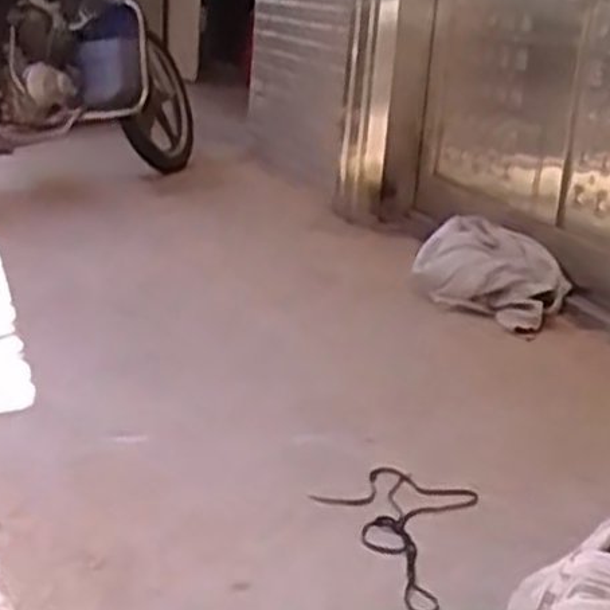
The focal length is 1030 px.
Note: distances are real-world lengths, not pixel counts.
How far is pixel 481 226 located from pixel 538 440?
826mm

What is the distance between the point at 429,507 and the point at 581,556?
18.52 inches

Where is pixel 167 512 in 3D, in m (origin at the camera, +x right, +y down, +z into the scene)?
(-0.194, 0.293, 1.454)

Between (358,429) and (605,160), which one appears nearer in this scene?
(358,429)

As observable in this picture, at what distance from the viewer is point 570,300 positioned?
237.8cm

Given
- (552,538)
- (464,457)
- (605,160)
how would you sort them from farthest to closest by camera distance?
(605,160), (464,457), (552,538)

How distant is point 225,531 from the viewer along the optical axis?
4.658 ft

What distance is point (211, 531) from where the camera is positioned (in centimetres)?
142.4

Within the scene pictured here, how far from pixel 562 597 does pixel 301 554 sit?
1.424 ft

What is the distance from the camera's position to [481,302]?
7.918ft

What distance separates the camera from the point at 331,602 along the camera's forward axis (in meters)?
1.305

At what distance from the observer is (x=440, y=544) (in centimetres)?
145.1

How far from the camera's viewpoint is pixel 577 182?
2.633 m

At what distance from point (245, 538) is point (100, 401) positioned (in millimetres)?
538

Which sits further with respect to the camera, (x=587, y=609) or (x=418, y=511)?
(x=418, y=511)

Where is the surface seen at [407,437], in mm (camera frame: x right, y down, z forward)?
(205, 264, 2052)

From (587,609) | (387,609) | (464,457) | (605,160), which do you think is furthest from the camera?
(605,160)

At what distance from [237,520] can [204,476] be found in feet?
0.563

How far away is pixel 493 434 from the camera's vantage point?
78.02 inches

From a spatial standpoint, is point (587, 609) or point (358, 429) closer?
point (587, 609)

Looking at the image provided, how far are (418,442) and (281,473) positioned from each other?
1.525 ft

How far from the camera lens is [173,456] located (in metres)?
1.649

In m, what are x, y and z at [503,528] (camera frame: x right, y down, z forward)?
(0.289, 0.326, 1.493)
